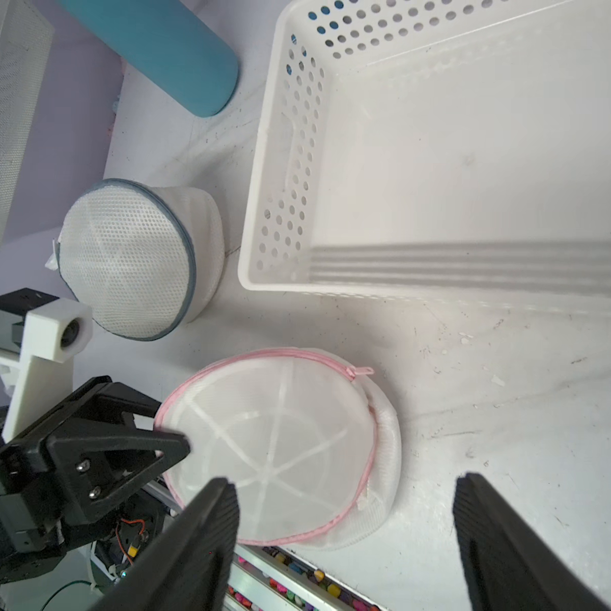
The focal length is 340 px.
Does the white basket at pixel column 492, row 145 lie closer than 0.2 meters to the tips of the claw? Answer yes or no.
no

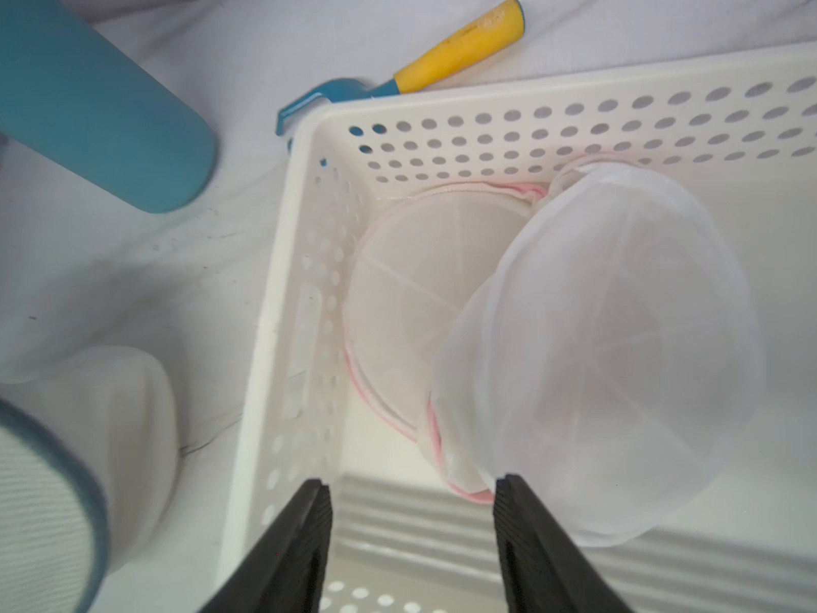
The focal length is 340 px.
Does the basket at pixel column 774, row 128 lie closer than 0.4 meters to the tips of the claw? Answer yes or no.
yes

